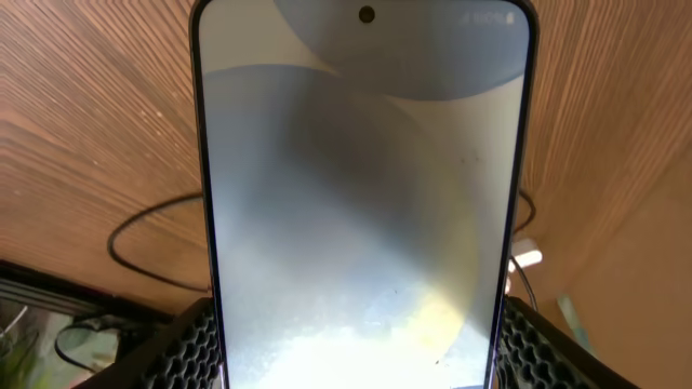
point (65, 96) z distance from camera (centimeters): 23
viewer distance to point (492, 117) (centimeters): 7
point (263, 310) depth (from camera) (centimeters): 9
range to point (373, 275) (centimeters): 8
